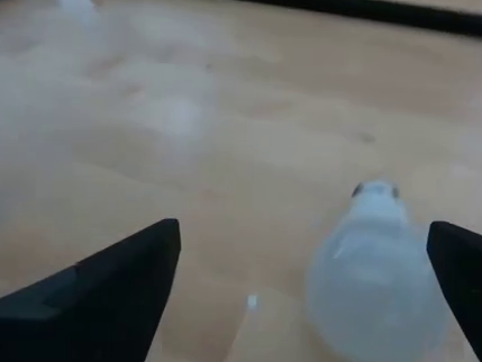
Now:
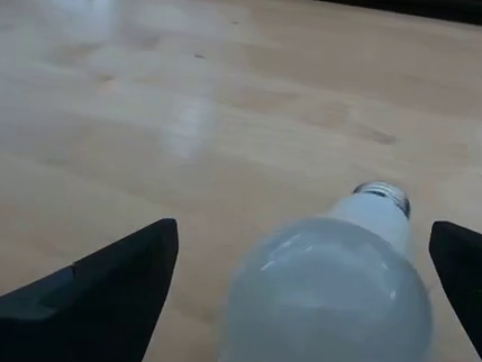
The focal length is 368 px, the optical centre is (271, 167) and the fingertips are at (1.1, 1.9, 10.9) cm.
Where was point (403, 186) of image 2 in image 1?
[390, 180]
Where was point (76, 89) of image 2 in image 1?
[105, 99]
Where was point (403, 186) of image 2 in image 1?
[390, 180]
